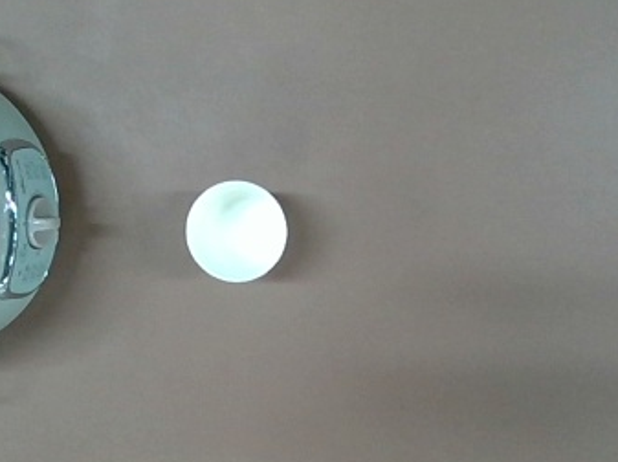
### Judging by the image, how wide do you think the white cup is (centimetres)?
7.7 centimeters

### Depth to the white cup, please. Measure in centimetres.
55.4 centimeters

